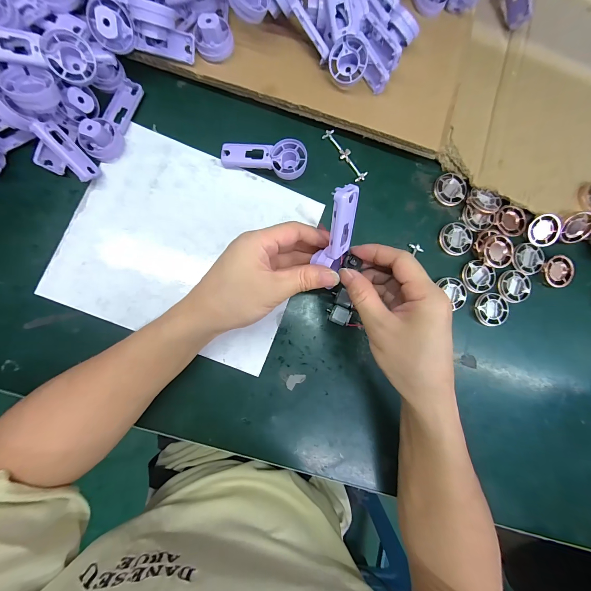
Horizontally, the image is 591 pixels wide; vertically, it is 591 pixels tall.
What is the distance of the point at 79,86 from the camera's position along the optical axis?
271 millimetres

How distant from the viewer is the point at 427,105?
320mm

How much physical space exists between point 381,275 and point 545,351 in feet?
0.855

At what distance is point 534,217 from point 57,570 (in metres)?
0.562

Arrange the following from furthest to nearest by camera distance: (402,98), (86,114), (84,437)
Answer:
1. (402,98)
2. (86,114)
3. (84,437)

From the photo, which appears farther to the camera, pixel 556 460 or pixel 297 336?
pixel 556 460

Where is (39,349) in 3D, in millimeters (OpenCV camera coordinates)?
(-262, 55, 281)

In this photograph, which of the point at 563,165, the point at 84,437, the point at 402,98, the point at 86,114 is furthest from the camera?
the point at 563,165

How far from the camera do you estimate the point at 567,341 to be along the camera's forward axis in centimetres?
34.3

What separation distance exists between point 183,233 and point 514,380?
1.409 feet

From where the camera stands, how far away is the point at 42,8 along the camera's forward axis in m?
0.262

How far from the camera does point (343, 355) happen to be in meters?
0.314

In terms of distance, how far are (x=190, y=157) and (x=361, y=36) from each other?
221 mm

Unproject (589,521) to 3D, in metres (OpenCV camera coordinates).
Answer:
(0.357, 0.274, 0.332)

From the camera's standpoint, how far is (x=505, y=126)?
0.346 m

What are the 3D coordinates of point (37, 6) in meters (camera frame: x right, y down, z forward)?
(-0.246, -0.276, 0.261)

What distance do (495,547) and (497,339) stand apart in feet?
0.669

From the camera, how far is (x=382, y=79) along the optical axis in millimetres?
294

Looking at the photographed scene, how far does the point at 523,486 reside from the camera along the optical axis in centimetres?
33.4

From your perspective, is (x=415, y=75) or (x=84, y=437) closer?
(x=84, y=437)

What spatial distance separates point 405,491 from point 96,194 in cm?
43.7

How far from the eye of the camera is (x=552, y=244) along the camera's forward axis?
341 mm
